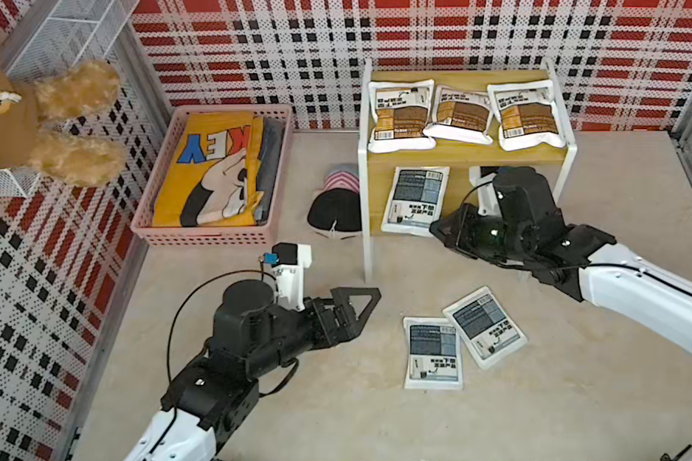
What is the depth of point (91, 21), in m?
0.80
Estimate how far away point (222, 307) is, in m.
0.59
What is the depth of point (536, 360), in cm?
90.6
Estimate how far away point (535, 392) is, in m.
0.87
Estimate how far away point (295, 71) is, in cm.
117.7
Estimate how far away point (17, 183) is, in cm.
63.2
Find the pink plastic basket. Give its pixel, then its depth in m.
(142, 223), 1.015 m
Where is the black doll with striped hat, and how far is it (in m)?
(336, 212), 0.989 m
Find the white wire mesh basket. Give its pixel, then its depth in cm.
(80, 10), 91.5 cm
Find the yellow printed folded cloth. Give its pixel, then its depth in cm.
(214, 175), 106.1 cm
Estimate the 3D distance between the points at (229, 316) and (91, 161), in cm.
25.9
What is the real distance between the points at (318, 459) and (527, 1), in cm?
87.9
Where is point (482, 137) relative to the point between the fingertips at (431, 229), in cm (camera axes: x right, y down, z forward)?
6.5, -13.5, -9.7
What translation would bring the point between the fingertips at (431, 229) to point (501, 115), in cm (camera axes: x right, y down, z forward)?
9.6, -16.9, -6.9
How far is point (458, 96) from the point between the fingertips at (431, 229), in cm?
20.9
